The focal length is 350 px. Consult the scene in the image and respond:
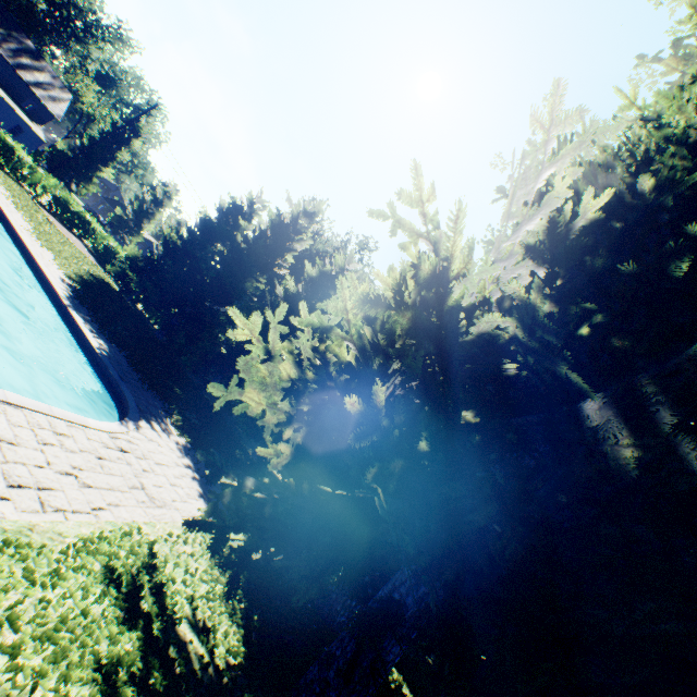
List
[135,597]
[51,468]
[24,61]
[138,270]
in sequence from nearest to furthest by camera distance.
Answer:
[135,597] → [51,468] → [138,270] → [24,61]

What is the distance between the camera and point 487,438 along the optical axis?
4.04 metres

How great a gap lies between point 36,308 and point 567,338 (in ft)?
51.8

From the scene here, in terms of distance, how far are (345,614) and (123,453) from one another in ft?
22.5

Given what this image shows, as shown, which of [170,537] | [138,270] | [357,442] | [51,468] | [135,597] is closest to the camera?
[357,442]

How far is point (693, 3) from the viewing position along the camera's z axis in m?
9.01

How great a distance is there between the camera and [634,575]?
12.3 feet

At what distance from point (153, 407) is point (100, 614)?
7.94m

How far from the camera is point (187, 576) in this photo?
19.4 feet

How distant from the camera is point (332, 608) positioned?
9.05 metres

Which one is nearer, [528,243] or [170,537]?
[528,243]

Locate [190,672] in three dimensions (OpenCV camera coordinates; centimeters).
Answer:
(-202, 412, 443)

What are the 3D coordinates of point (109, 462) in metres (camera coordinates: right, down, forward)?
(-4.56, 2.17, 6.65)

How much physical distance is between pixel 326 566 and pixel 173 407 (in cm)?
1029

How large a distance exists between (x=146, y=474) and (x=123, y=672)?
426cm

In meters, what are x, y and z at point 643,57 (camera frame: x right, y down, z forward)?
(8.04, -7.95, 9.52)

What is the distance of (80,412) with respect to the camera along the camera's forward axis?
10.0m

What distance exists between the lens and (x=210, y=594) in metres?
6.06

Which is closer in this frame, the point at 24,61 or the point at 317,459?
the point at 317,459

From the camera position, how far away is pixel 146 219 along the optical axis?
67.3 metres

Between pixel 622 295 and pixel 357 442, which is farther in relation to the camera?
pixel 622 295

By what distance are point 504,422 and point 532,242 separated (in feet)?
10.0

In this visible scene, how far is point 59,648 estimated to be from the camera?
3402 mm
